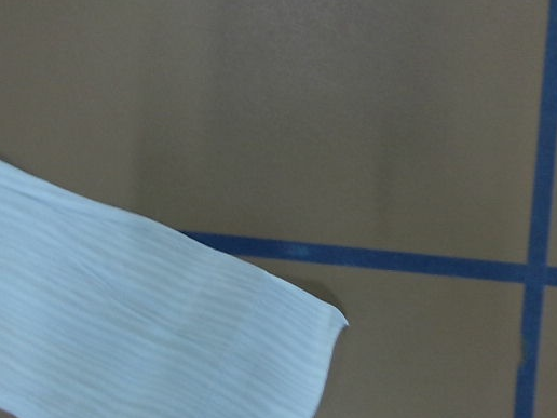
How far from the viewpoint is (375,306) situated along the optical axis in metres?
0.259

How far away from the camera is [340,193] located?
0.259 meters

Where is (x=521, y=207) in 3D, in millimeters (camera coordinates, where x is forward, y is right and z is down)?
(259, 124, -1)

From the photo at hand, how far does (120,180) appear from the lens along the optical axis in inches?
10.18

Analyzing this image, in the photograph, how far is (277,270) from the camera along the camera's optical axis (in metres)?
0.259

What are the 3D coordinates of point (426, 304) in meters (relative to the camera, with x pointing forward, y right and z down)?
(0.259, 0.076, 0.049)

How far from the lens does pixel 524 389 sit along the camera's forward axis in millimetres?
258

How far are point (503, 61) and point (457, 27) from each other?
0.029 metres

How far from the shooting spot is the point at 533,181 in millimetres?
259

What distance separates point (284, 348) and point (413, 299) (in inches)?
2.79

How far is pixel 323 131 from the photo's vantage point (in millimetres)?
259

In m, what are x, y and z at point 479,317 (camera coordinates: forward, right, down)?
(0.259, 0.103, 0.055)

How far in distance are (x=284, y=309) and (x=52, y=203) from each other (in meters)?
0.132

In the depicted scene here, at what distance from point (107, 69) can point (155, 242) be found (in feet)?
0.309

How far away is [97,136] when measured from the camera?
0.259 meters

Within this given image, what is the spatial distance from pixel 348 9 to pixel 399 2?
27 mm

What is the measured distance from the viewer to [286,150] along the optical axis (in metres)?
0.259

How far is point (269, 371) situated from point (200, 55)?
0.544ft
